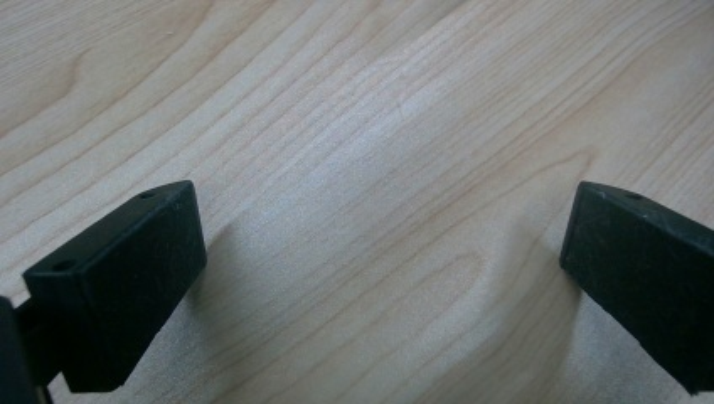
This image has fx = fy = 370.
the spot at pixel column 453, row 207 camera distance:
10.2 cm
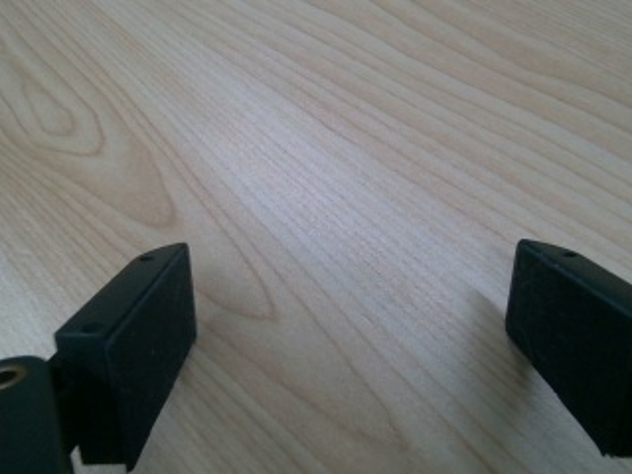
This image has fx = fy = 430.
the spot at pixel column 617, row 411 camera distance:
6.3 cm
